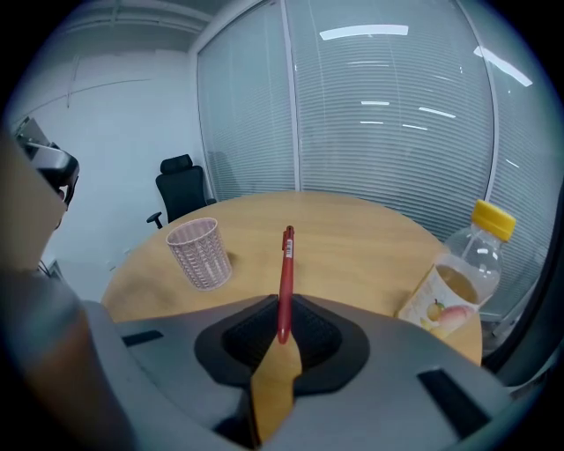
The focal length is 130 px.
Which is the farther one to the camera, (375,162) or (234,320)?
(375,162)

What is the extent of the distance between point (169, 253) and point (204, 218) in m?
0.19

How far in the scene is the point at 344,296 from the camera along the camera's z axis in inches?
7.08

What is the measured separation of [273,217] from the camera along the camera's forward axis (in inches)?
18.25

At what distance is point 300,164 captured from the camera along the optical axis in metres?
0.77

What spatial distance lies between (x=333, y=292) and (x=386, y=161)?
0.68 metres

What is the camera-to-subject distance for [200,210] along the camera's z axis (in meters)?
0.60

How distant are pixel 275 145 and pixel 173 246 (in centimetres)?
86.4

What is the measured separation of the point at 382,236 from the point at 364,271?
0.530 ft

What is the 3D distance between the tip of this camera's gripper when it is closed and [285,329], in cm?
3.3

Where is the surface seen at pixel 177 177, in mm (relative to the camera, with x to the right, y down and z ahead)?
(-1116, -545, 1136)

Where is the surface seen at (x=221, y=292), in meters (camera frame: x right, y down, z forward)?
(-0.103, 0.105, 0.199)

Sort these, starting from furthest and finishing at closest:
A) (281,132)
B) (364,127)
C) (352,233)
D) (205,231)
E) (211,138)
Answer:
1. (211,138)
2. (281,132)
3. (364,127)
4. (352,233)
5. (205,231)

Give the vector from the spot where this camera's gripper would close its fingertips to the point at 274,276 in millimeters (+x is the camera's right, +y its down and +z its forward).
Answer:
(-9, 31, 122)

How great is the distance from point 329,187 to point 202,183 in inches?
51.54

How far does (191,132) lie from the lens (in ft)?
3.72

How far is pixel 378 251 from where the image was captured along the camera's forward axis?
26.1cm

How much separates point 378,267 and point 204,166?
168.1 centimetres

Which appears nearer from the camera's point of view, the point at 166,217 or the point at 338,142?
the point at 338,142

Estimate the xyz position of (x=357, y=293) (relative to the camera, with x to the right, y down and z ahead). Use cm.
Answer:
(11.5, 10.1, 18.0)

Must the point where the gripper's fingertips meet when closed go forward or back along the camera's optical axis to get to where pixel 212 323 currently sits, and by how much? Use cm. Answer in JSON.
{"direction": "back", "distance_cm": 4.9}

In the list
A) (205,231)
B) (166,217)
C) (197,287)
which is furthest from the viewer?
(166,217)

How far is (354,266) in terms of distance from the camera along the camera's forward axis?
232mm

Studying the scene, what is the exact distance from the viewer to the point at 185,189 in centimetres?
120.2

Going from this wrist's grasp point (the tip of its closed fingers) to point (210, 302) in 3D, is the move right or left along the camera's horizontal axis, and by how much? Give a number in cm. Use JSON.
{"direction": "left", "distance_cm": 10.9}

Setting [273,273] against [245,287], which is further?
[273,273]

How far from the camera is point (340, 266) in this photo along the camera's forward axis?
0.24m
